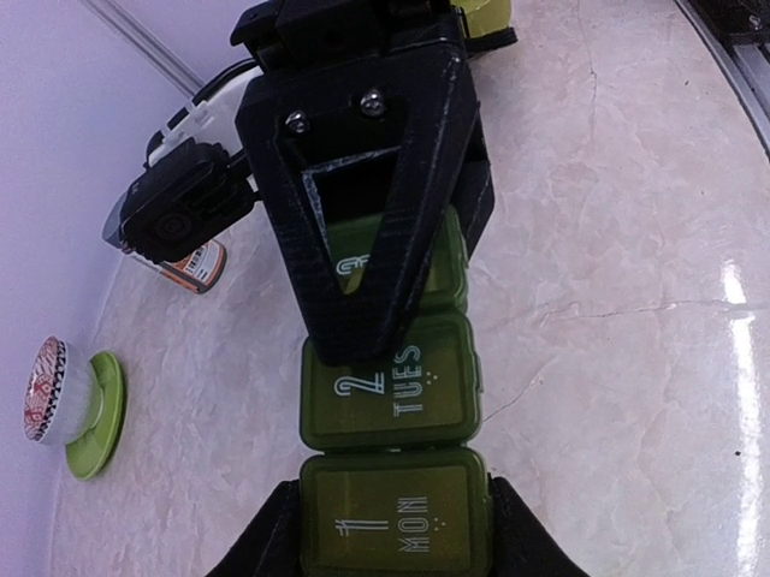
Q: Does the patterned bowl located at (63, 405) come before or after the image centre in a right-to-left scan?
A: after
Q: Hit the green plate located at (89, 453) sideways toward the farthest side edge of the frame. Which way is that, left or right?
A: right
